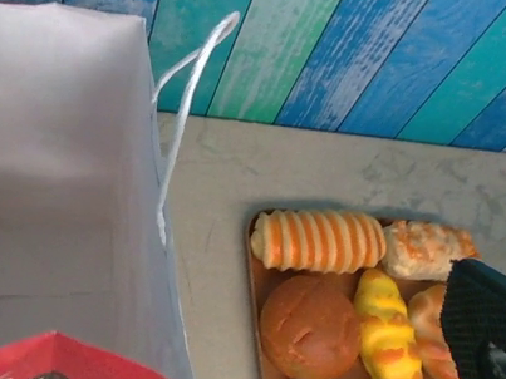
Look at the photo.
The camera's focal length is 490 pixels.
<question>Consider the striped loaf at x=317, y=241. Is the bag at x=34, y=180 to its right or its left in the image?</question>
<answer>Left.</answer>
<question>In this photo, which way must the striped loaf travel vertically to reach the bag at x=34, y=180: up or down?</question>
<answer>Up.</answer>
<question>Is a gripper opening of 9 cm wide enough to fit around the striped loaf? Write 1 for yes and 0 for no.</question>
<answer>1</answer>
